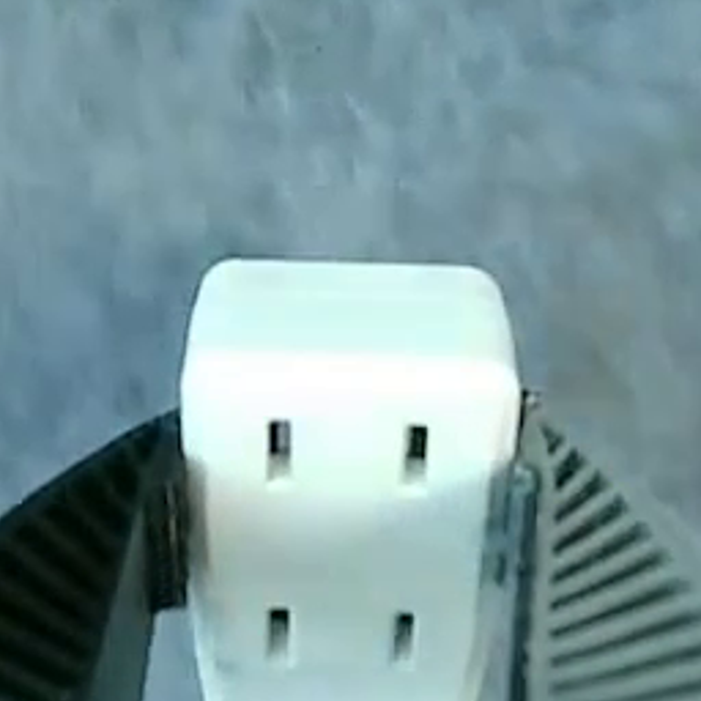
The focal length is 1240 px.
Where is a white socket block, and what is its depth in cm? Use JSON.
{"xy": [349, 387], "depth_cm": 11.4}
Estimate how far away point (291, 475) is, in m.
0.118
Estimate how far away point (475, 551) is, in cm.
12.2
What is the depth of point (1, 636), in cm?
9.7
